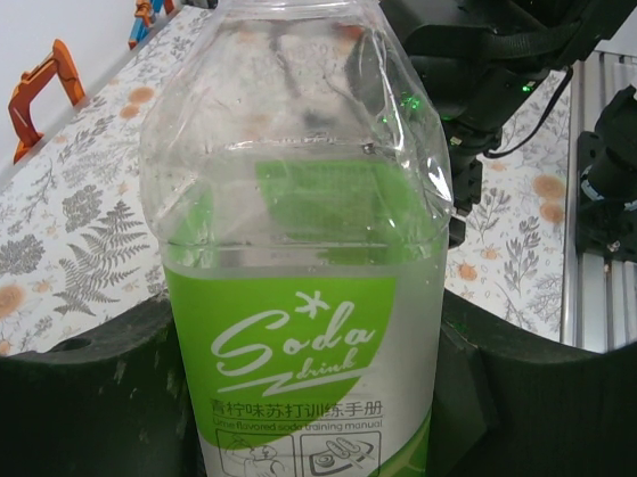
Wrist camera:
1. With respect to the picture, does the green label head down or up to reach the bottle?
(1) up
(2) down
(1)
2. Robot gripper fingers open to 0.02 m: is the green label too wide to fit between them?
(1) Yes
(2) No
(1)
